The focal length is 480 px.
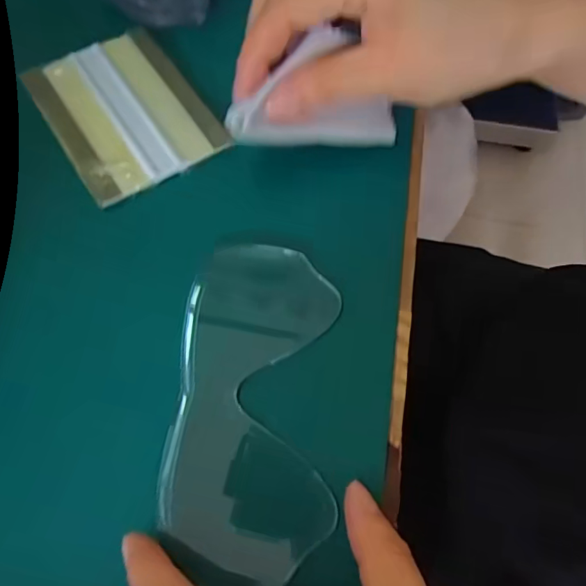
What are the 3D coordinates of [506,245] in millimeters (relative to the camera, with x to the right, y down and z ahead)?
(546, -122, 1219)

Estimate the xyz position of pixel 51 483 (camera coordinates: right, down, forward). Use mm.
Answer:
(-161, 127, 318)

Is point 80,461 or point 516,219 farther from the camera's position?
point 516,219

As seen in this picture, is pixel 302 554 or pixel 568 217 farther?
pixel 568 217

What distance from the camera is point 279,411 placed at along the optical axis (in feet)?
0.65

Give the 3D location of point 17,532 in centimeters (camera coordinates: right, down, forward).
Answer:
(-16.9, 14.7, 29.3)

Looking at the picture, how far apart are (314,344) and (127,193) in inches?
4.65

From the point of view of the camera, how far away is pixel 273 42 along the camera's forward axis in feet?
0.65

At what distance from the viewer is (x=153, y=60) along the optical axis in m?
0.27

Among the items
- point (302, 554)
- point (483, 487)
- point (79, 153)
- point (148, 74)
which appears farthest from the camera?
point (483, 487)

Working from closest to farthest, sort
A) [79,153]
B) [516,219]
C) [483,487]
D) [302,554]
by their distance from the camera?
[302,554] < [79,153] < [483,487] < [516,219]

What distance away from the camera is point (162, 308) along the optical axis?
370mm

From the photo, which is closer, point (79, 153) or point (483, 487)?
point (79, 153)

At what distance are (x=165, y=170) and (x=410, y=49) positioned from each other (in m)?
0.13

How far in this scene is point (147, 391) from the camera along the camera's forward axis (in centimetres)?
35.8

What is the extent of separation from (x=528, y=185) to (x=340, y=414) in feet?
3.63

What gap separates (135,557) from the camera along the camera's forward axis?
0.15m

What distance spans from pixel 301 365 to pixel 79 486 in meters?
0.21

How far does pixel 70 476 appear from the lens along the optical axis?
32.2 cm

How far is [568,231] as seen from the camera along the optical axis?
1179mm

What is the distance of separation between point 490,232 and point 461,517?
1.02 metres

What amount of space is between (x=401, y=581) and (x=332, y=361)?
0.09 m

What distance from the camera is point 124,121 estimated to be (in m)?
0.25
